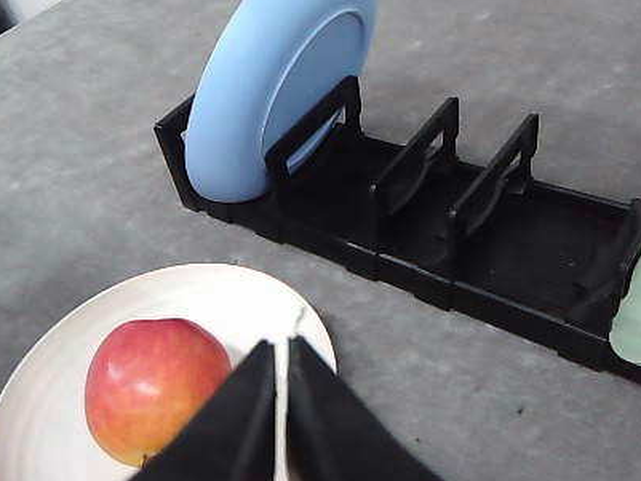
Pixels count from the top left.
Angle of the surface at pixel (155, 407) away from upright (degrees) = 43
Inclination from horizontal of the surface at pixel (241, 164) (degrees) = 73
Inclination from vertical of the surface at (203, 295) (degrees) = 58
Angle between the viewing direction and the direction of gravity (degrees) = 47
